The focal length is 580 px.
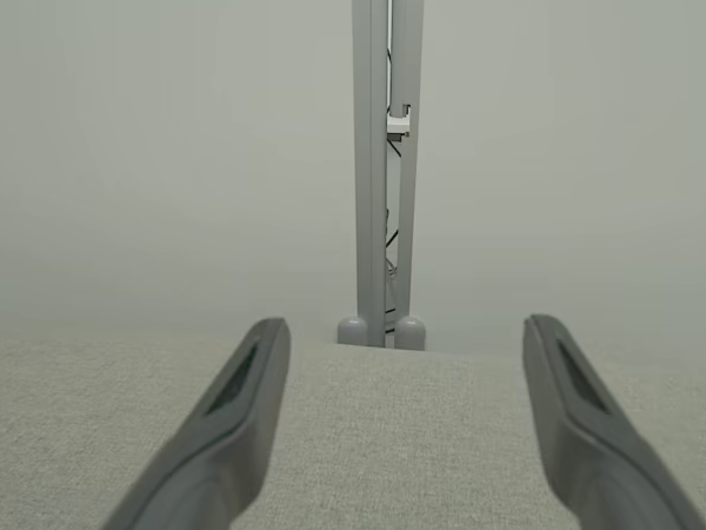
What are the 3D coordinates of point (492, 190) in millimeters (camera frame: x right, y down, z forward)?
(154, -83, 637)

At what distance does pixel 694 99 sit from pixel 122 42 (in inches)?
23.71

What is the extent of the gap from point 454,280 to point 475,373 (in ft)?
0.986

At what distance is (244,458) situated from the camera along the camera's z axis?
8.1cm

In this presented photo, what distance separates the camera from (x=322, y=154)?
647 mm

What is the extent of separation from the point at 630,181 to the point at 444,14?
10.42 inches

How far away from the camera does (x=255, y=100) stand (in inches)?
24.99

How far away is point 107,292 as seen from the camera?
76.7 cm

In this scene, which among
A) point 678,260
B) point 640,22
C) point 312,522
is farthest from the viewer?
point 678,260

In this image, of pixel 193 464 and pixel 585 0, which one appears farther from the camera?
pixel 585 0

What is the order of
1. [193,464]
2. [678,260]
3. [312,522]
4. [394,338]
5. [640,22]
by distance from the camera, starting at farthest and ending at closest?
[394,338] > [678,260] > [640,22] > [312,522] > [193,464]

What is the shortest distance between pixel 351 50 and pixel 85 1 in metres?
0.288

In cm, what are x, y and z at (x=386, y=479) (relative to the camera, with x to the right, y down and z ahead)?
(1.7, 10.8, 30.0)

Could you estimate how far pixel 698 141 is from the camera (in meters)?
0.574

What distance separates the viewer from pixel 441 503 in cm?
28.5

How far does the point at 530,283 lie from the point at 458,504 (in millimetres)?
431

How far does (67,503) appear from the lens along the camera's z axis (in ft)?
0.933

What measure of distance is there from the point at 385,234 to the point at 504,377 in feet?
1.040

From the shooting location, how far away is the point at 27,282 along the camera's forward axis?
78.0cm

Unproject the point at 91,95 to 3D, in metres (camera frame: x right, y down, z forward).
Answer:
(-0.293, -0.189, 0.662)

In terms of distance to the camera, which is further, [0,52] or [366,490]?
[0,52]

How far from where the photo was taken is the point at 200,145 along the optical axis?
66.6cm

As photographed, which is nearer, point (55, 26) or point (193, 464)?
point (193, 464)
